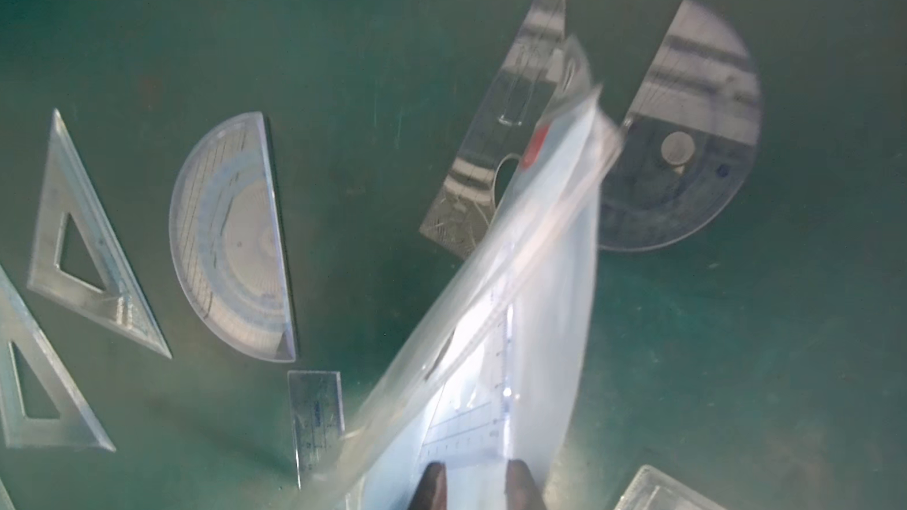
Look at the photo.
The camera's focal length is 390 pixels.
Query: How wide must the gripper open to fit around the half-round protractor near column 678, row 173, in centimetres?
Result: 5.0
